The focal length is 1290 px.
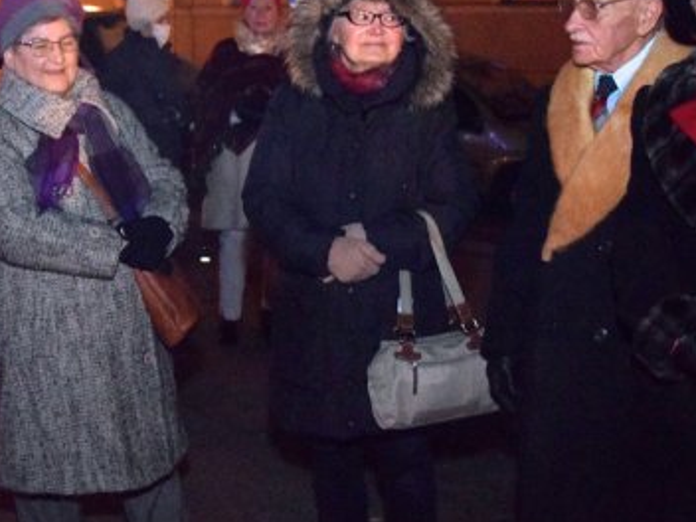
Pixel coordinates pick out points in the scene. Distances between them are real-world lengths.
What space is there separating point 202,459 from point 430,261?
2.21 meters

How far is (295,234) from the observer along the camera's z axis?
399 cm

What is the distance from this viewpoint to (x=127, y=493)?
4.32 metres

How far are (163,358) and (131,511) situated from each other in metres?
0.57

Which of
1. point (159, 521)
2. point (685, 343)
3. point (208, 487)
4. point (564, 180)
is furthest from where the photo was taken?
point (208, 487)

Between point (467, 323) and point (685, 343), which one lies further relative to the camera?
point (467, 323)

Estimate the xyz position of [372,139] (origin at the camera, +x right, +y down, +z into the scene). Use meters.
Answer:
(0.08, -0.38, 4.02)

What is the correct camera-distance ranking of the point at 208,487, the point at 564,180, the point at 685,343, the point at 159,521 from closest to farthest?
the point at 685,343 < the point at 564,180 < the point at 159,521 < the point at 208,487

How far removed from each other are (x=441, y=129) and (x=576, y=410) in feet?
3.33

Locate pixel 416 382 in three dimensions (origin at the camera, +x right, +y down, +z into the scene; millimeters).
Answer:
(203, 363, 3863)

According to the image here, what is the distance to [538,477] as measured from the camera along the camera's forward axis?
3693 millimetres

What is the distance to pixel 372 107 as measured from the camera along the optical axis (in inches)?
158

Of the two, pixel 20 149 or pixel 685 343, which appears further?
pixel 20 149

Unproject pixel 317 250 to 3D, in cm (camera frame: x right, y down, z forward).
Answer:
(-9, -3, 393)

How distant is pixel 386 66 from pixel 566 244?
85 centimetres

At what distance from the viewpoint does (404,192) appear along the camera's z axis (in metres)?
4.07

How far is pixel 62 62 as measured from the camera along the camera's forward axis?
409cm

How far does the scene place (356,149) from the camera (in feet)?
13.2

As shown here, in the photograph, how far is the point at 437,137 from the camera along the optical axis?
13.4 feet

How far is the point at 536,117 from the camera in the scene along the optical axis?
12.6ft

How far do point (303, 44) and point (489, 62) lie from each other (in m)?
8.80

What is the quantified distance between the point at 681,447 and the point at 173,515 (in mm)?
1927
